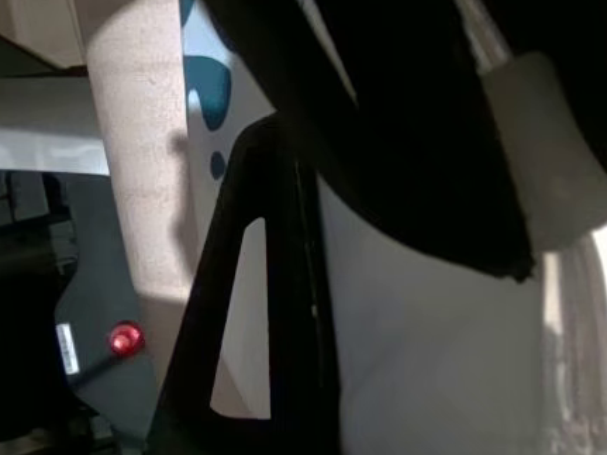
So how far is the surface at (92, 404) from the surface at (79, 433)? About 69 mm.
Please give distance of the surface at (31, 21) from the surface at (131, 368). About 440 mm.
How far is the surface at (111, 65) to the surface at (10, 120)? About 544 mm.
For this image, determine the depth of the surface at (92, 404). About 744 mm.
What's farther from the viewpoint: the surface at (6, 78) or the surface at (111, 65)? The surface at (6, 78).
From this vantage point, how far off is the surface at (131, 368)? About 739 mm.
